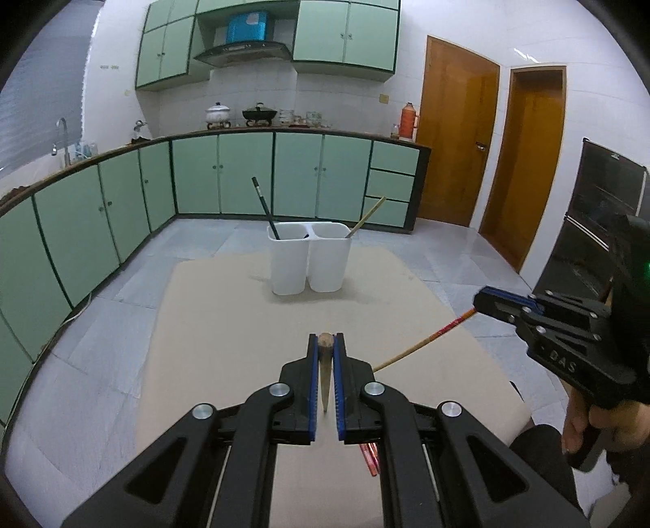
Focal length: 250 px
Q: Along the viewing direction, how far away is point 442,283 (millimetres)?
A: 1510 mm
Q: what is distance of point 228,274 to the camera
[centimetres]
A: 51.6 cm
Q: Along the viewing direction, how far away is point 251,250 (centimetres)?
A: 162.9 cm
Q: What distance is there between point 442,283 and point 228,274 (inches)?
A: 55.0 in
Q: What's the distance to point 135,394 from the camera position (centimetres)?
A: 67.3 cm
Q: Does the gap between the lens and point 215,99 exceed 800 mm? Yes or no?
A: yes
